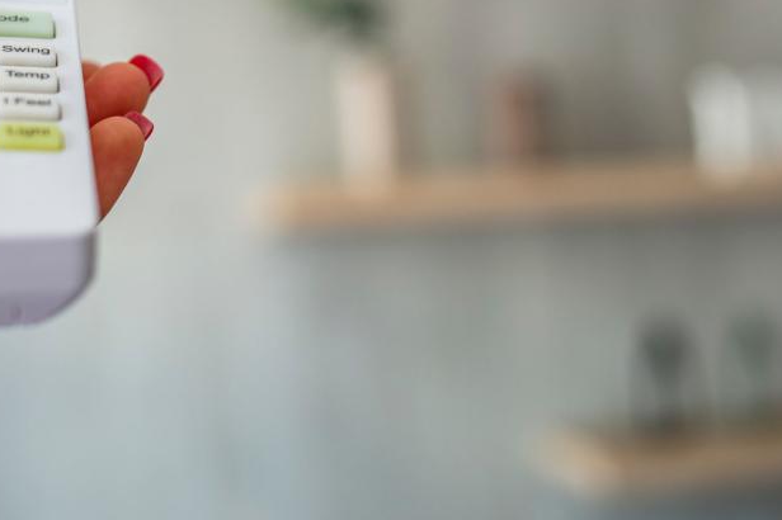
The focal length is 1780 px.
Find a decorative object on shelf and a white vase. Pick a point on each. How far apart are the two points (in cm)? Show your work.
Decorative object on shelf: pixel (356, 47), depth ≈ 228.7 cm
White vase: pixel (366, 116), depth ≈ 217.9 cm
Gap in the image plane ≈ 8.3 cm
Depth gap = 228.7 − 217.9 = 10.8 cm
Total distance = √(gap in the image plane² + depth gap²) = √(8.3² + 10.8²) = 13.6 cm
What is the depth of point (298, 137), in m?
2.270
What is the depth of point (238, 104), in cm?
226.1
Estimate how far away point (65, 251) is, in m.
1.103
